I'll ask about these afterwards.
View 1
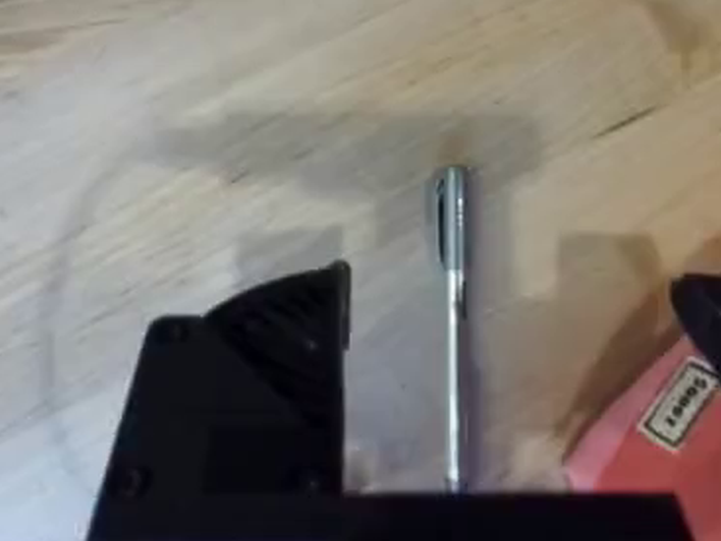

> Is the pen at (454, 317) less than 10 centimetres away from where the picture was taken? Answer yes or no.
no
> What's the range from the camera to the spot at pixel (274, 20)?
roughly 31.1 centimetres
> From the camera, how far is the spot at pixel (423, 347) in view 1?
roughly 31.8 centimetres
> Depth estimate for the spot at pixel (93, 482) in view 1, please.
roughly 31.1 centimetres
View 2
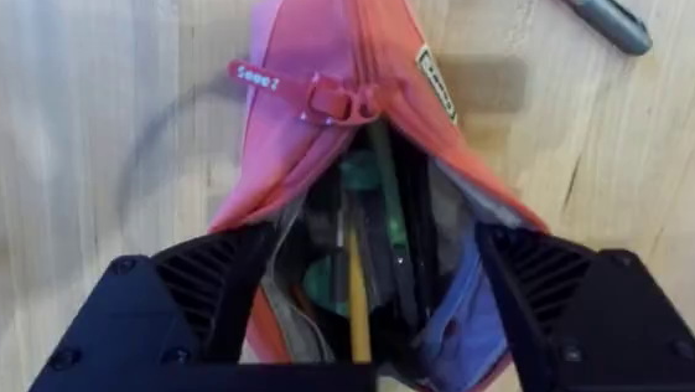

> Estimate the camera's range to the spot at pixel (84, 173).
roughly 25.9 centimetres
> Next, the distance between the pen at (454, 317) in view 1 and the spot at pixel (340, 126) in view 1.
roughly 9.8 centimetres
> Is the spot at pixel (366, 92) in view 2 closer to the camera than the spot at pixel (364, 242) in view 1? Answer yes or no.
yes
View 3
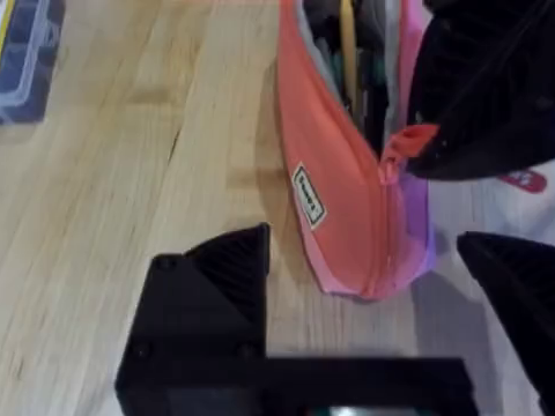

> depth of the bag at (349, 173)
roughly 20.7 centimetres
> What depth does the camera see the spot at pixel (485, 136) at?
roughly 14.8 centimetres
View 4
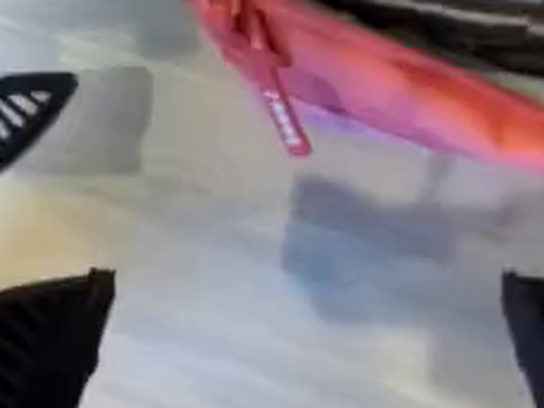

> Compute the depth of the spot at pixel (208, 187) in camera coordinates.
roughly 36.0 centimetres
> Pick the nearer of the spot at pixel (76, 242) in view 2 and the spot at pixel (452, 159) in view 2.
the spot at pixel (452, 159) in view 2
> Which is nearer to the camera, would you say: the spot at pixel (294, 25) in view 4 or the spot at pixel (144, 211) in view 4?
the spot at pixel (294, 25) in view 4
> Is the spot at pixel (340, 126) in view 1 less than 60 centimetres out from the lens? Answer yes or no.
yes
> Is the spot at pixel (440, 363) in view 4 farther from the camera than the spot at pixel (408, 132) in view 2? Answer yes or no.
yes
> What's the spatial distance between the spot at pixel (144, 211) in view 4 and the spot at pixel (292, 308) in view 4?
roughly 7.6 centimetres
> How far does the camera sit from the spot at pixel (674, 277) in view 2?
roughly 28.4 centimetres
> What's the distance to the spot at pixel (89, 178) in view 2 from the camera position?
roughly 26.0 centimetres
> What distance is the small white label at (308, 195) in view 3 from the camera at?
roughly 25.3 centimetres
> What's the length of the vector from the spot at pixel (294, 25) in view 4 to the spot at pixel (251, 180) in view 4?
roughly 12.2 centimetres
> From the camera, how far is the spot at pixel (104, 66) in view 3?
roughly 34.8 centimetres
